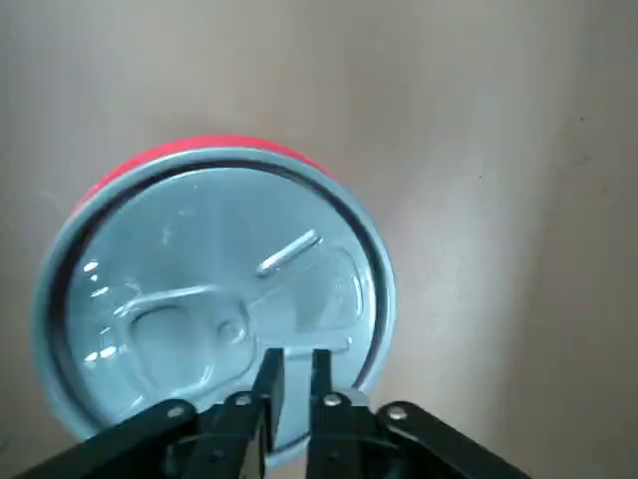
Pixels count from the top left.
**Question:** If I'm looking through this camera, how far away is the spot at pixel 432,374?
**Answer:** 47.7cm

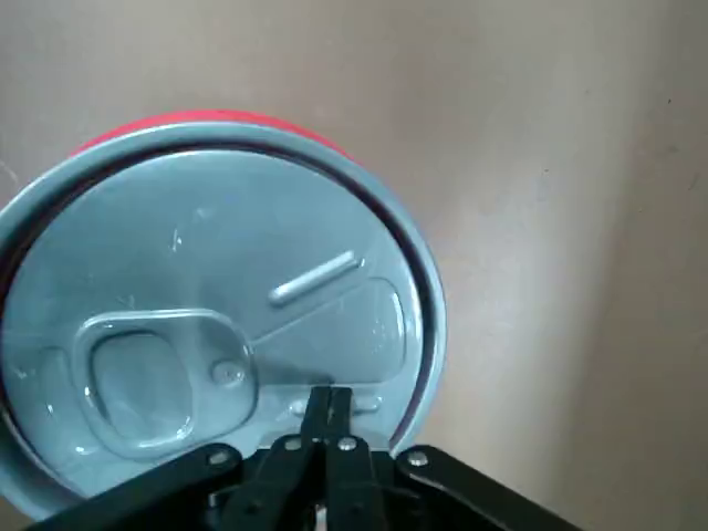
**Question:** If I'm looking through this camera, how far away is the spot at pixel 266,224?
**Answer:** 15.0cm

